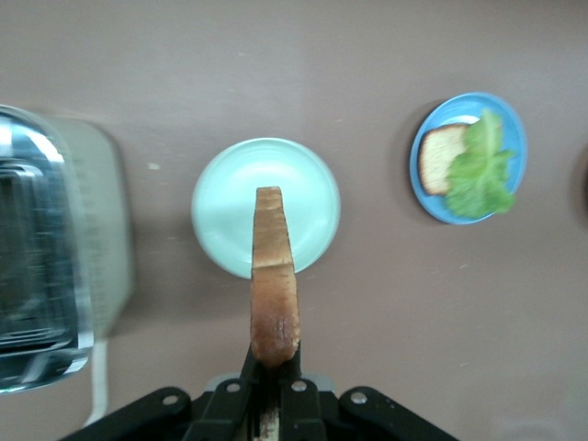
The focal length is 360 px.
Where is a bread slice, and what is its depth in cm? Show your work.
Pixel: (442, 144)
Edges: (436, 193), (445, 125)
Size in the image = √((445 − 436)² + (193 − 125)²) = 69 px
Actual size ≈ 10.2 cm
Distance from the camera = focal length × actual size / size in the image = 360 × 10.2 / 69 = 53.2 cm
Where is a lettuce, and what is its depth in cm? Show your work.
Pixel: (479, 193)
Edges: (480, 118), (480, 217)
Size in the image = 217 − 118 = 99 px
Actual size ≈ 15.1 cm
Distance from the camera = focal length × actual size / size in the image = 360 × 15.1 / 99 = 54.9 cm
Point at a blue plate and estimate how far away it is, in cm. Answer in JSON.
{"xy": [464, 107], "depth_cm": 54.2}
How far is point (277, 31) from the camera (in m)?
0.472
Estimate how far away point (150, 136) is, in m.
0.465
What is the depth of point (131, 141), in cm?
46.1
